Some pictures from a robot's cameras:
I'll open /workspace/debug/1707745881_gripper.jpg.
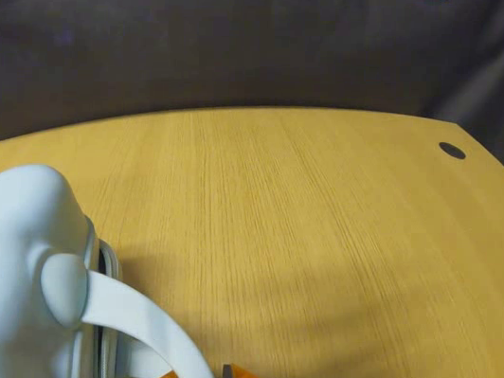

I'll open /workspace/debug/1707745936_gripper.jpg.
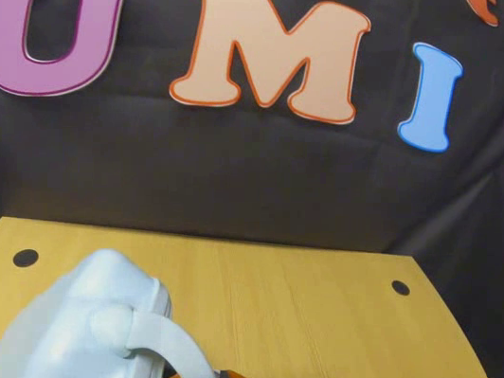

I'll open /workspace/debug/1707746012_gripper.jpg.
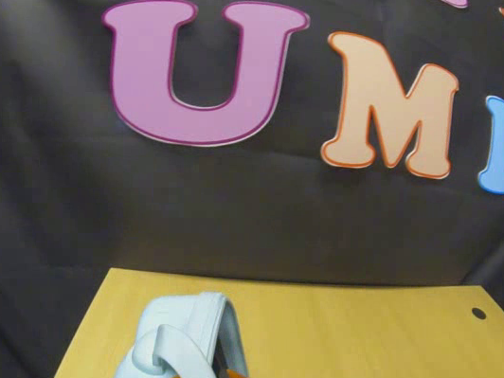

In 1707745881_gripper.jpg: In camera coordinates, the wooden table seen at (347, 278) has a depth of 25 cm.
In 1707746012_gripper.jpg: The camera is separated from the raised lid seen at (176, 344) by 12 cm.
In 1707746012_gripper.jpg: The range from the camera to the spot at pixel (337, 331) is 52 cm.
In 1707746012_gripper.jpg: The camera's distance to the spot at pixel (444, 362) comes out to 44 cm.
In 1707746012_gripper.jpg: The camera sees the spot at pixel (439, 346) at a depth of 49 cm.
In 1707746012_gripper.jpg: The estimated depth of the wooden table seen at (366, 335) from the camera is 51 cm.
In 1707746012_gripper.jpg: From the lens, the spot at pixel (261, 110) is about 48 cm away.
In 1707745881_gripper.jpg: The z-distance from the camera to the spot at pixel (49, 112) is 45 cm.
